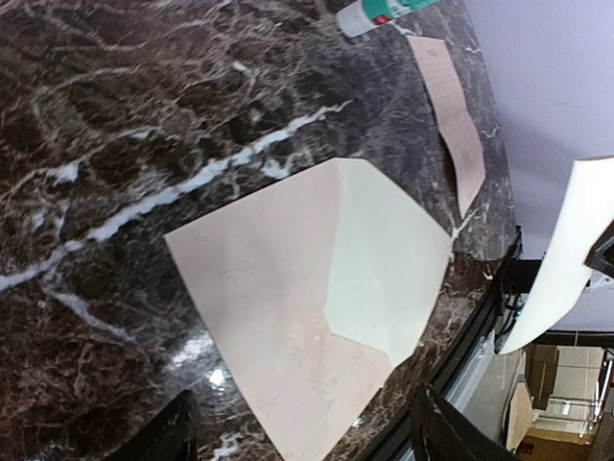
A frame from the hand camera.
Is the green-and-white glue stick near 363,14 to the left of the fingers? Answer yes or no.
No.
Advancing 100 millimetres: do the gripper fingertips pass the green-and-white glue stick near 363,14? Answer yes or no.
No.
robot gripper, avoid the green-and-white glue stick near 363,14: which vertical image direction?
Down.
